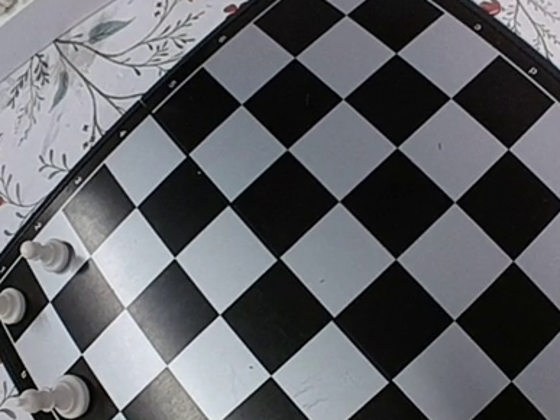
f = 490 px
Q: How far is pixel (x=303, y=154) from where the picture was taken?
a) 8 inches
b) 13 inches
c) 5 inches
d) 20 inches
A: a
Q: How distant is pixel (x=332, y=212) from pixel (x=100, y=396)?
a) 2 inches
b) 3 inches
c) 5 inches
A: c
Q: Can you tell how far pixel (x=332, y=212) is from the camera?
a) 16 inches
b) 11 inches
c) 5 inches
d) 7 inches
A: d
